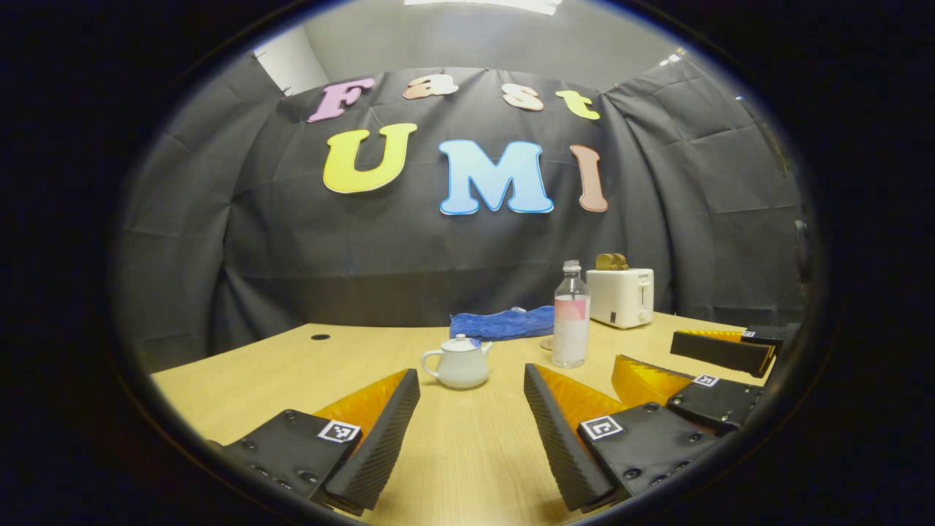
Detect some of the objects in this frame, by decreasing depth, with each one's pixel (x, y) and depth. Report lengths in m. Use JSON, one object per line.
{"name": "blue letter M", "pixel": [518, 165], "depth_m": 0.715}
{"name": "yellow letter U", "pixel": [340, 174], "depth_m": 0.646}
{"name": "blue cloth", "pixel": [510, 324], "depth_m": 0.589}
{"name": "white toaster", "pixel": [621, 299], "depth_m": 0.484}
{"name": "clear plastic bottle", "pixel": [572, 304], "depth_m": 0.341}
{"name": "white teapot", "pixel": [463, 363], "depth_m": 0.312}

